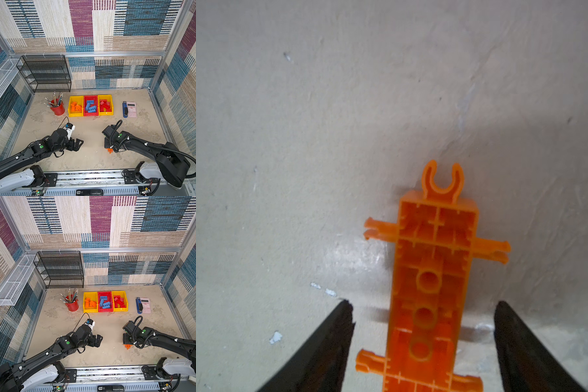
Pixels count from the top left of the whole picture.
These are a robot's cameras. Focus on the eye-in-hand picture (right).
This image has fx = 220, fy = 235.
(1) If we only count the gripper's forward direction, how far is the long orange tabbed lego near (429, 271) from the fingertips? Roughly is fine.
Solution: Approximately 1 cm.
